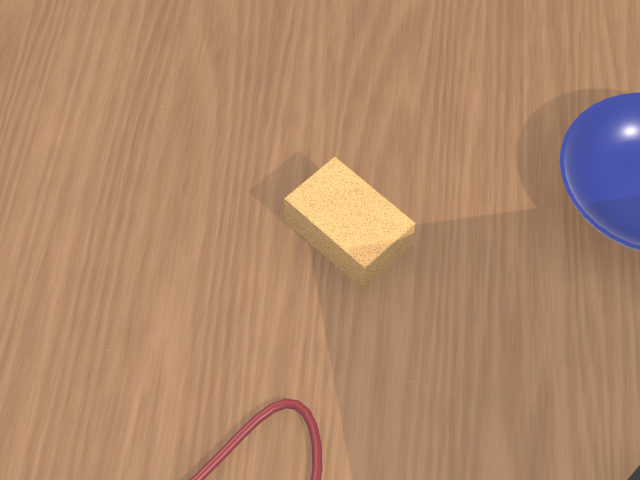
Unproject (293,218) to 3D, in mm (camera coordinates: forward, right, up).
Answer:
(706, -17, 14)

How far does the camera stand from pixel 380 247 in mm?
677

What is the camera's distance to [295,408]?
650mm

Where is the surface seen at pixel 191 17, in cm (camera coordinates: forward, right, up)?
(81.0, -9.7, 16.8)

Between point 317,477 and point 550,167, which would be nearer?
point 317,477

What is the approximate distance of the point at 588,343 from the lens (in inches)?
26.71

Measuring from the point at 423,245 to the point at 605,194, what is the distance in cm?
13.1

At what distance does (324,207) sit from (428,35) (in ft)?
0.625

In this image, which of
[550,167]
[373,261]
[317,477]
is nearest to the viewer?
[317,477]

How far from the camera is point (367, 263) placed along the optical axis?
2.201 feet

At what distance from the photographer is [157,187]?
734 millimetres

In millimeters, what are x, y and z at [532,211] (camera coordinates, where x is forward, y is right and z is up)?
(727, 144, 19)

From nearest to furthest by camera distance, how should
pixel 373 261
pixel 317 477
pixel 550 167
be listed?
pixel 317 477 < pixel 373 261 < pixel 550 167

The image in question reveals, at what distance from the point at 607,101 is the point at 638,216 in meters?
0.082

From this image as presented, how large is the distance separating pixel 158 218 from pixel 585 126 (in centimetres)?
29.8

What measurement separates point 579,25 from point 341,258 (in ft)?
0.918

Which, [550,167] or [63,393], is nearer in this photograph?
[63,393]

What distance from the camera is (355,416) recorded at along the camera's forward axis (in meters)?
0.652

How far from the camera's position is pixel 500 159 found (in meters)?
0.748

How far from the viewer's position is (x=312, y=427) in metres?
0.642

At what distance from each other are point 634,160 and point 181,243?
12.49 inches

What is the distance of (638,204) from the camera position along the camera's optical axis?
726mm

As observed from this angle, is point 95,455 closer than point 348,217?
Yes
